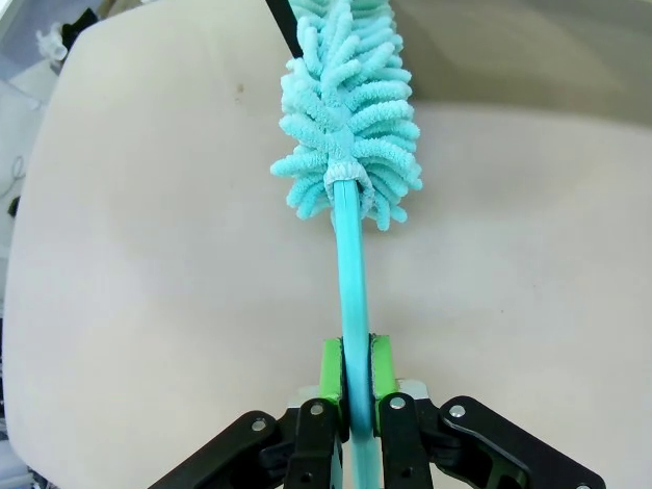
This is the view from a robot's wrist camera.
Give the depth of the fluffy teal duster @ (351, 119) relative to the camera. Tell me briefly.
It's roughly 14.6 cm from the lens.
Say the depth of the surface at (81, 360). Tell me briefly.
That's 29.6 cm.
camera to the surface at (516, 365) distance pls
Tell me briefly.
It's roughly 22.2 cm from the lens.
Which is closer to the camera if you compare the surface at (431, 145) and the surface at (126, 220)? Tell me briefly.
Going with the surface at (431, 145).
Camera distance of the surface at (408, 222)? Tell me briefly.
The depth is 25.7 cm.
What's the distance between the fluffy teal duster @ (351, 119) and the surface at (408, 222)? Tell me briefly.
My estimate is 12.5 cm.
